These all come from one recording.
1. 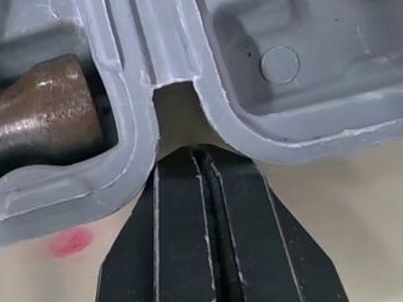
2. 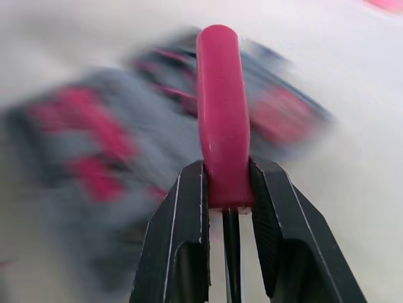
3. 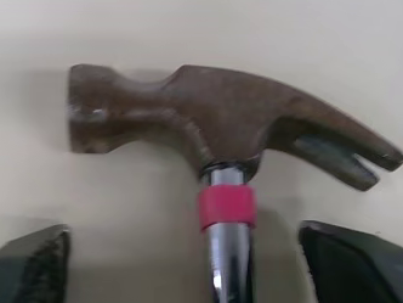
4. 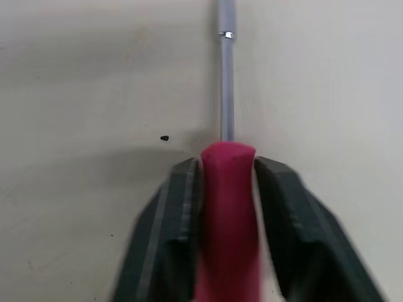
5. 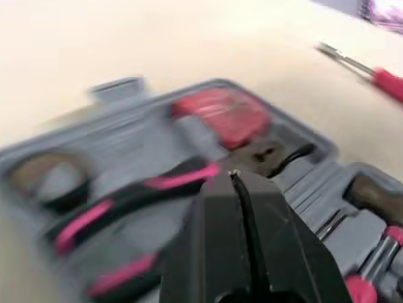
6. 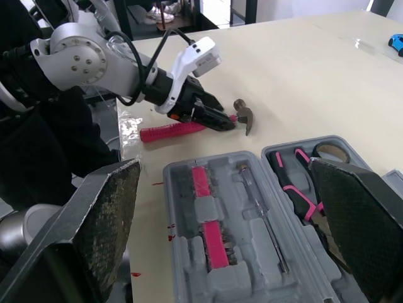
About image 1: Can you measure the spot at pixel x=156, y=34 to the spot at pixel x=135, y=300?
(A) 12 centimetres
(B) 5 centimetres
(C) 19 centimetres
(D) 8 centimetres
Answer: B
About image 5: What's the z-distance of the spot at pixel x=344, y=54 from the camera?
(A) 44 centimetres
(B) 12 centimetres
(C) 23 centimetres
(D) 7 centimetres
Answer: A
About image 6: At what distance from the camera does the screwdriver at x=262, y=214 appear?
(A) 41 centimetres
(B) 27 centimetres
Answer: B
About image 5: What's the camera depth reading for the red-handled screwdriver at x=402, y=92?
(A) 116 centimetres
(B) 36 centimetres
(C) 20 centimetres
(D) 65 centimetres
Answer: B
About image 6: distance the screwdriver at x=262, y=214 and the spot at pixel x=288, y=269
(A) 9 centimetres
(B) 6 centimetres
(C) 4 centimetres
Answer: B
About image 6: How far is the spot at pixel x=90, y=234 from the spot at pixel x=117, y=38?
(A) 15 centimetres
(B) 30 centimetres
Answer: B
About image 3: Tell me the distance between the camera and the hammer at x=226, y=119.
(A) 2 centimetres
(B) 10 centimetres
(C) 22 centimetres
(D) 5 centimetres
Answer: B
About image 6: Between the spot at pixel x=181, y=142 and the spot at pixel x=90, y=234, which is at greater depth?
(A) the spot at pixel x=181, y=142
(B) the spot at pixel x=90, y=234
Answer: A
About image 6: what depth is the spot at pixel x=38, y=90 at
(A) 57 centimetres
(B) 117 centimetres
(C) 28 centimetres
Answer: C
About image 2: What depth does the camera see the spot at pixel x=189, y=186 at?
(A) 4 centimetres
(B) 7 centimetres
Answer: B
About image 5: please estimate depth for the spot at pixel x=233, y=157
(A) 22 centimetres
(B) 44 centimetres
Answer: A
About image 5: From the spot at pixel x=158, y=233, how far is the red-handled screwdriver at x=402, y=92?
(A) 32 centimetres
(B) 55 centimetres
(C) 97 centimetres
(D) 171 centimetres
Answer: A
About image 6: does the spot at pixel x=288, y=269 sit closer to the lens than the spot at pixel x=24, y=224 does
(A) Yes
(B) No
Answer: A
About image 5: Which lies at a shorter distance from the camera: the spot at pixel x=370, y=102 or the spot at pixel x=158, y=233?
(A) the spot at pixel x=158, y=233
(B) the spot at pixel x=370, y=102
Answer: A
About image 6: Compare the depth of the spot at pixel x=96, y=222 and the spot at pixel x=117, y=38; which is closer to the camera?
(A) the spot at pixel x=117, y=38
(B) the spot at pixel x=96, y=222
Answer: B
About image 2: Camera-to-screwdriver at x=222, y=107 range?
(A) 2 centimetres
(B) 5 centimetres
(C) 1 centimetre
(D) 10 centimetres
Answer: D
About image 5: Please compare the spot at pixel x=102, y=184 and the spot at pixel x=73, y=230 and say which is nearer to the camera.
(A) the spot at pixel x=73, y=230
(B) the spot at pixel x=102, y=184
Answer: A
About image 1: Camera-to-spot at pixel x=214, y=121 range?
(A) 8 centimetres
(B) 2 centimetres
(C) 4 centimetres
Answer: A
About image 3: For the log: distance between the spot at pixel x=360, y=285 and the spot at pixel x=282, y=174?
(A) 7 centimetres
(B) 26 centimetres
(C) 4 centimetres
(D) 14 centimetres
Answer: C
